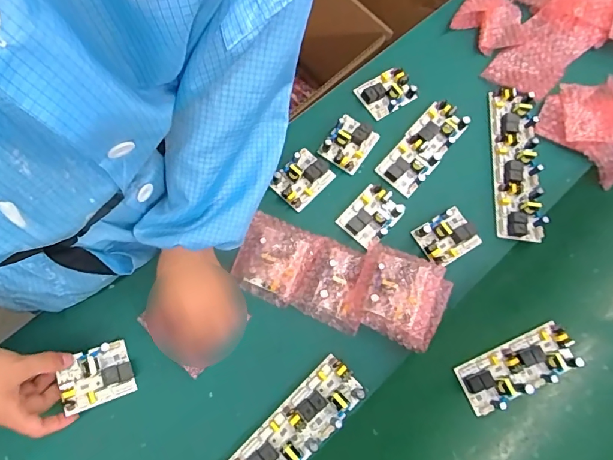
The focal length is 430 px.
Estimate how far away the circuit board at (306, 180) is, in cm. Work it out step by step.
Edges: (322, 158), (282, 199)
Real size ≈ 8.1 cm
Apparent size = √((322 - 282)² + (199 - 158)²) = 57 px
Distance = focal length · real size / apparent size = 430 · 8.1 / 57 = 61.1 cm
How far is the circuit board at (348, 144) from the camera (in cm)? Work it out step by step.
Edges: (365, 123), (336, 166)
Real size ≈ 7.6 cm
Apparent size = √((365 - 336)² + (166 - 123)²) = 52 px
Distance = focal length · real size / apparent size = 430 · 7.6 / 52 = 62.8 cm
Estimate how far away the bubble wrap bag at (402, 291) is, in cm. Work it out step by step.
Edges: (355, 282), (443, 313)
Real size ≈ 11.6 cm
Apparent size = √((443 - 355)² + (313 - 282)²) = 93 px
Distance = focal length · real size / apparent size = 430 · 11.6 / 93 = 53.6 cm
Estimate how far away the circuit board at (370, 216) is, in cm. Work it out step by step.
Edges: (392, 192), (351, 236)
Real size ≈ 8.5 cm
Apparent size = √((392 - 351)² + (236 - 192)²) = 60 px
Distance = focal length · real size / apparent size = 430 · 8.5 / 60 = 60.9 cm
